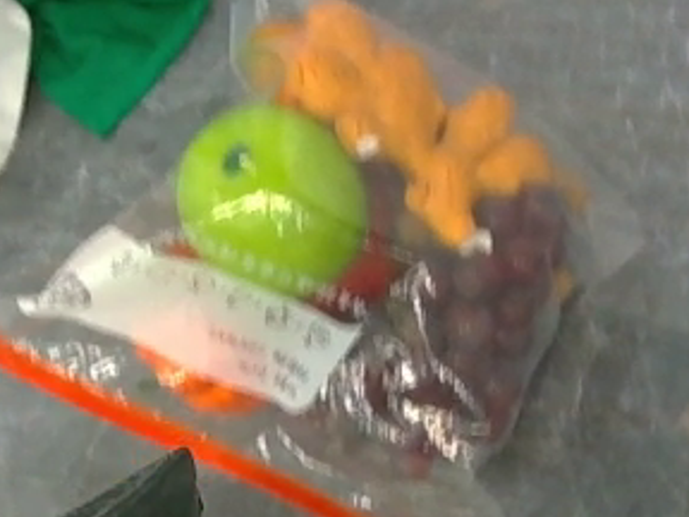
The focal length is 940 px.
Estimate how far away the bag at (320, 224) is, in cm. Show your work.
Real size ≈ 21.1 cm
Edge pixels: (211, 462), (407, 36)
Size in pixels = sqrt((407 - 211)^2 + (462 - 36)^2) = 469 px
Depth = focal length * real size / size in pixels = 940 * 21.1 / 469 = 42.3 cm
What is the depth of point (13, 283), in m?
0.548
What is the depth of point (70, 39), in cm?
57.3
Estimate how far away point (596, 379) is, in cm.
47.5
